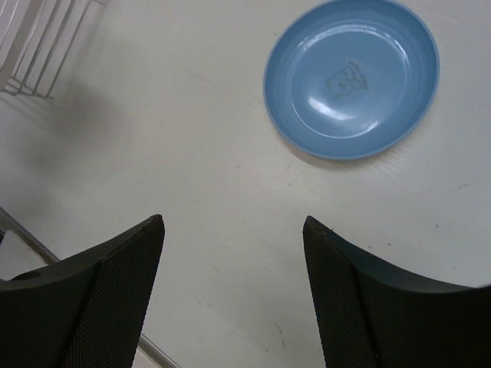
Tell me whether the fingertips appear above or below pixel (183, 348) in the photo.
Above.
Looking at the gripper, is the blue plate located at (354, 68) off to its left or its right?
Right.
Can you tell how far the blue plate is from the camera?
378 mm.
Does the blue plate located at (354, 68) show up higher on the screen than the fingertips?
Yes.
